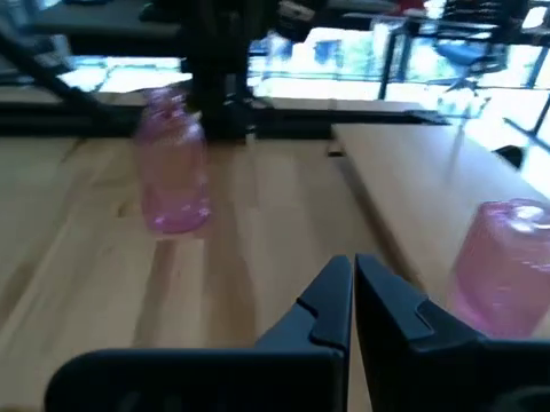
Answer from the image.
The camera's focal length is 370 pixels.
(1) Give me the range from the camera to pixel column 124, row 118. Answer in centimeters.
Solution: 53.0 cm.
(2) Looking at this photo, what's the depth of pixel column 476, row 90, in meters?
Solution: 3.320 m.
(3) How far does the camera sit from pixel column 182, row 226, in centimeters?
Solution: 36.8 cm.
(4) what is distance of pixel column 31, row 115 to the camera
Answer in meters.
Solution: 0.539 m.
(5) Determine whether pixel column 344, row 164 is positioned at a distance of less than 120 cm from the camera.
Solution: Yes.
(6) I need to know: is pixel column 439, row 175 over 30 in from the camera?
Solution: No.
